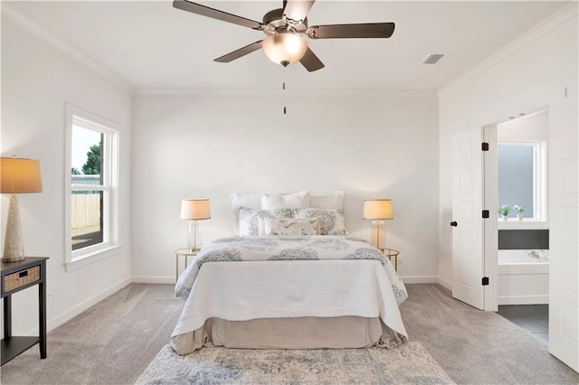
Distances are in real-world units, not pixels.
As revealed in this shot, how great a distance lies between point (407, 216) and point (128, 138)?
4.04 metres

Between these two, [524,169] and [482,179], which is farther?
[524,169]

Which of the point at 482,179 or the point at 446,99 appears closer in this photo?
the point at 482,179

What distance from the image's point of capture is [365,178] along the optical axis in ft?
15.4

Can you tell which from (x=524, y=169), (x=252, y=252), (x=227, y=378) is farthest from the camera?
(x=524, y=169)

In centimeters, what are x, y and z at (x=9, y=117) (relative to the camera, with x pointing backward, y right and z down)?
(-261, -221, -59)

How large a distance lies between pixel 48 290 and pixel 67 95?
188 cm

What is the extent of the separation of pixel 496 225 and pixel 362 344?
212 centimetres

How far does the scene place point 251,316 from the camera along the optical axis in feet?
8.46

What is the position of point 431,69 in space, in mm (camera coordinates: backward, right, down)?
(-3803, 1641, -1422)

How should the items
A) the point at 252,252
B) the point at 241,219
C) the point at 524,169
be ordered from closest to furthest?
the point at 252,252
the point at 241,219
the point at 524,169

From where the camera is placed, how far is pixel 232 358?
97.0 inches

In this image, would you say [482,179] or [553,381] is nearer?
[553,381]

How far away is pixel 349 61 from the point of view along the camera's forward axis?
3.61 metres

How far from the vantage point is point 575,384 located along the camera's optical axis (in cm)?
218

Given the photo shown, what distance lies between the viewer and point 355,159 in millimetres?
4699

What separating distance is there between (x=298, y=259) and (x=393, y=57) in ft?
7.69

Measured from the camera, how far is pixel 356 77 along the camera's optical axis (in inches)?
161

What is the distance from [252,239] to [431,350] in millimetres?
1775

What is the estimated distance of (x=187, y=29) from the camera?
289cm

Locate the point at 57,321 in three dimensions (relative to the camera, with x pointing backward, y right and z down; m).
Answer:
(-3.08, -2.16, 1.20)

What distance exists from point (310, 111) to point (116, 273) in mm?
3369

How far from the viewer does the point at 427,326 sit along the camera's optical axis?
122 inches
